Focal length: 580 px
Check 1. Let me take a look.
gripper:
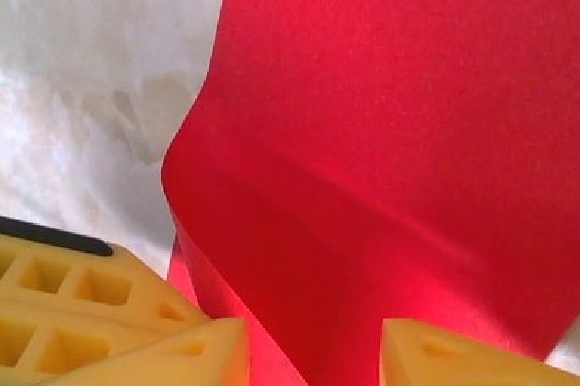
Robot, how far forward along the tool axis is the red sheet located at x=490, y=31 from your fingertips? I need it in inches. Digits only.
0.8
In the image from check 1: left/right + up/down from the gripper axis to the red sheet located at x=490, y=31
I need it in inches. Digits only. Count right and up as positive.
1.1, 1.8
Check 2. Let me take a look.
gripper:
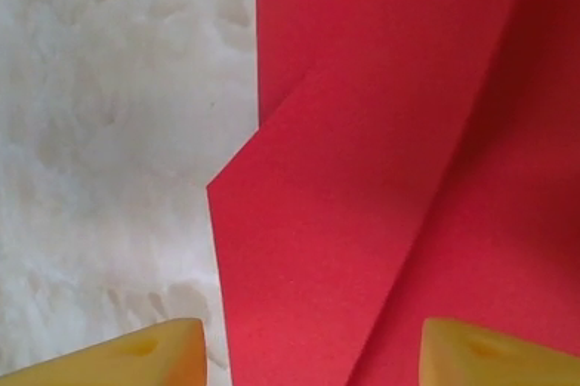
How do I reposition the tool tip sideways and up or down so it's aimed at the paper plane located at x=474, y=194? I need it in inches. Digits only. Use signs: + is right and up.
1.2, 0.4
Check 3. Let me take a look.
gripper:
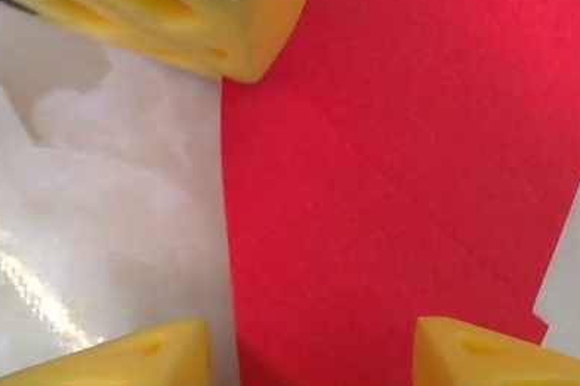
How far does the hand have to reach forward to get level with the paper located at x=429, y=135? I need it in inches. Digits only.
2.4
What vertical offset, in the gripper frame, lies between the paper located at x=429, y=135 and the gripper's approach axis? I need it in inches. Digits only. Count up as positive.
0.3
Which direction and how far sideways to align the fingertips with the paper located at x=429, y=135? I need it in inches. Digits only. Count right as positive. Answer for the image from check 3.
1.2
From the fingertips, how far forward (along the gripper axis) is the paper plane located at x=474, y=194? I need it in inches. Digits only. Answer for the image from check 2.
1.1
